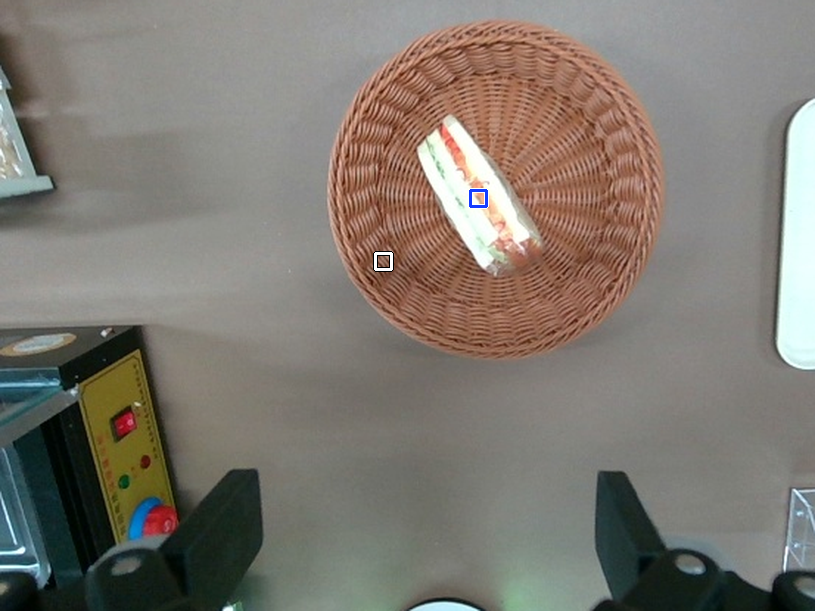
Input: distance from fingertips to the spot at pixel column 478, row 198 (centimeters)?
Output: Looks like 32.3 cm.
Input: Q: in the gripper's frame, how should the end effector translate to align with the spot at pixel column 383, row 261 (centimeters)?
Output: About 7.4 cm to the left and 2.0 cm up.
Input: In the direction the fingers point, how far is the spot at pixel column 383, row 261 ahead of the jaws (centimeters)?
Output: About 39.9 cm.
